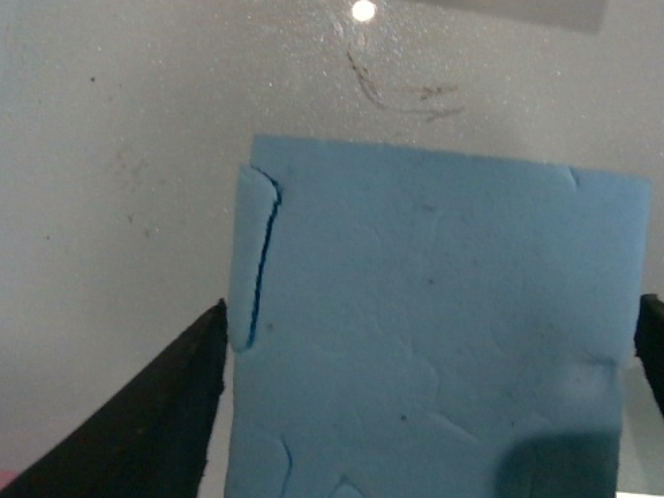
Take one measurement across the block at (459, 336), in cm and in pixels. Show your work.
Real span ≈ 5.9 cm
Endpoints: (228, 320), (631, 349)
Apparent span = √((631 - 228)² + (349 - 320)²) = 404 px
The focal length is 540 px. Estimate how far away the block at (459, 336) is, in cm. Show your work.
Depth = focal length · real span / apparent span = 540 · 5.9 / 404 = 7.9 cm
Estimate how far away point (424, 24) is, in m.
0.149
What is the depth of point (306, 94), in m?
0.152
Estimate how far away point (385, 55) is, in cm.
15.0
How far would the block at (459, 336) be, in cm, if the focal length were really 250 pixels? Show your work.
Depth = focal length · real span / apparent span = 250 · 5.9 / 404 = 3.7 cm
